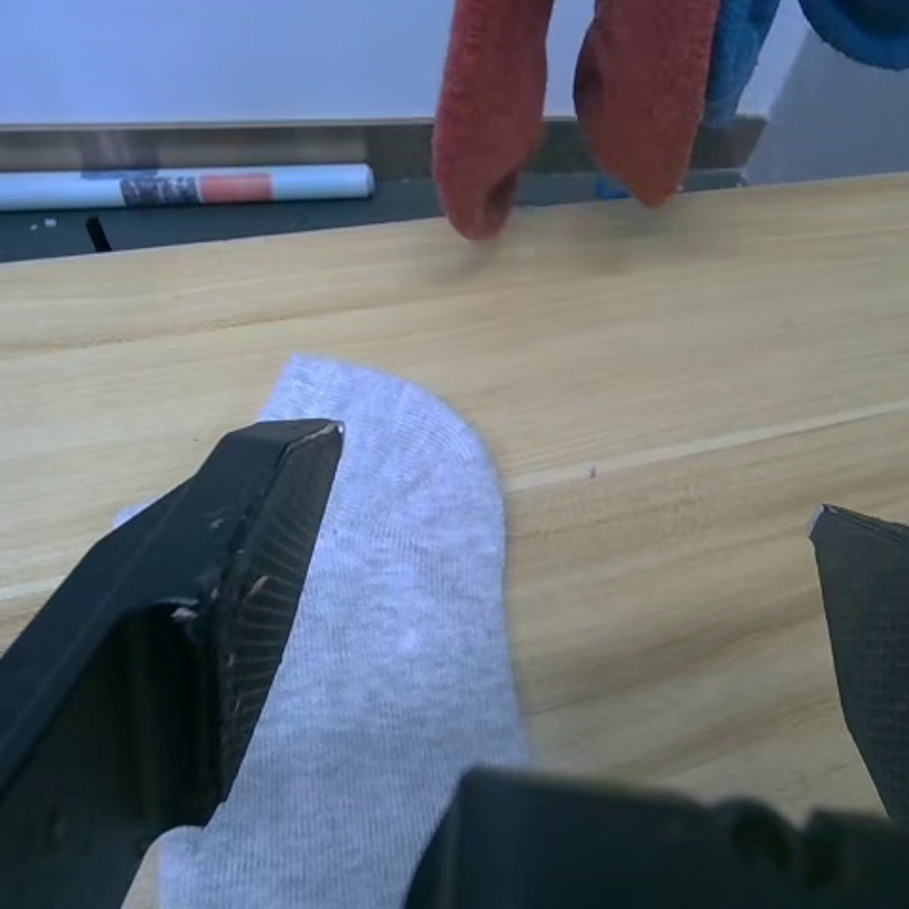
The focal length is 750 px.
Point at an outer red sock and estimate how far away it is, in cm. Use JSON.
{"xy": [493, 86], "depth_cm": 19.1}
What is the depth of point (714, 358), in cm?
25.9
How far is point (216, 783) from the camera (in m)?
0.069
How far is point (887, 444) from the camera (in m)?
0.244
